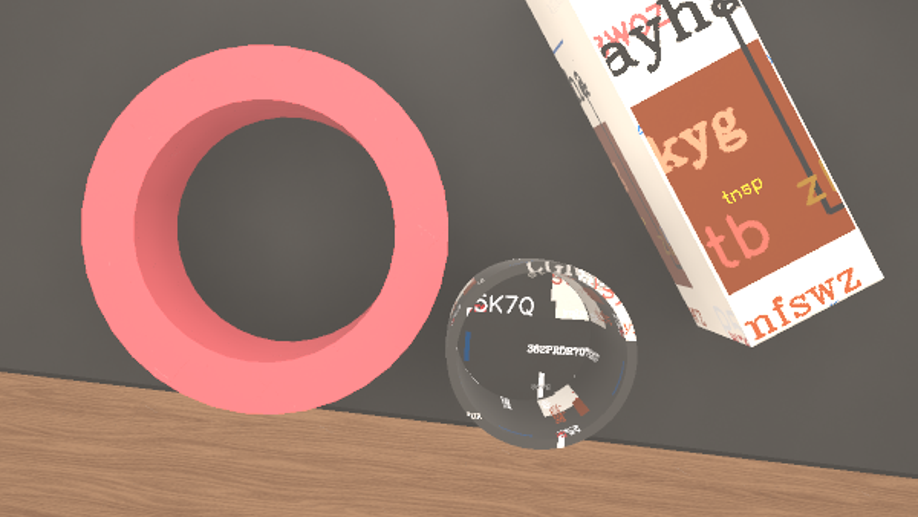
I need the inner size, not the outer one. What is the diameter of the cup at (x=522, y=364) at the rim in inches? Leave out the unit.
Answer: 1.9
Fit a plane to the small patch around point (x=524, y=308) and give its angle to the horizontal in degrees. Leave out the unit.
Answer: 0
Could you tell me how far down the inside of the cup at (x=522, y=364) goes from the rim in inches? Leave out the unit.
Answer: 2.0
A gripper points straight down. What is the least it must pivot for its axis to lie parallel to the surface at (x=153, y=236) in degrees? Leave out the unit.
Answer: 0
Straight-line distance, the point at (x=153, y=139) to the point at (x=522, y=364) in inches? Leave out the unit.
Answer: 5.4
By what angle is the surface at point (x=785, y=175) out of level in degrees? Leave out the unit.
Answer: 0
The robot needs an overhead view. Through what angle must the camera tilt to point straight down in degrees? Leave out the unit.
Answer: 3
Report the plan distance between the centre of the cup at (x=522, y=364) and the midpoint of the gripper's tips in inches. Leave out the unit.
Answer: 1.0
